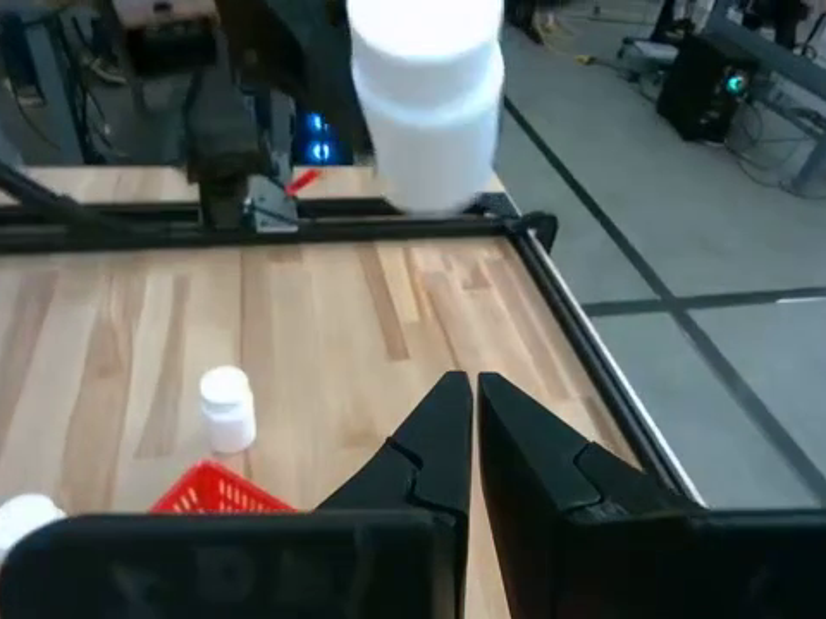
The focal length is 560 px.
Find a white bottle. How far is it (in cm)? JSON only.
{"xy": [425, 45], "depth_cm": 12.1}
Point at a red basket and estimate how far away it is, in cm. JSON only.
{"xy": [212, 490], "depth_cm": 41.0}
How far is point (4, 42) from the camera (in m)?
1.430
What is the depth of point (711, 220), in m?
2.709
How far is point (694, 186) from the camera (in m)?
2.974
